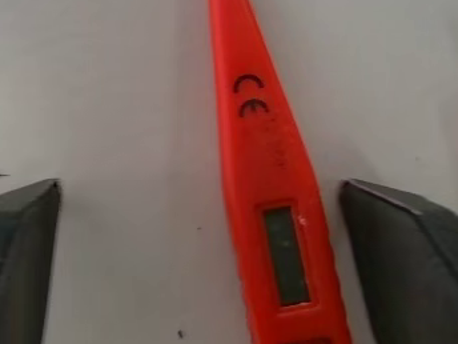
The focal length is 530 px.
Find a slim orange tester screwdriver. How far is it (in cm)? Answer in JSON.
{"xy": [274, 236], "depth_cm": 9.3}
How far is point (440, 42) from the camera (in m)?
0.103
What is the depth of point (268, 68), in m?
0.098
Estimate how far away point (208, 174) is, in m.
0.102
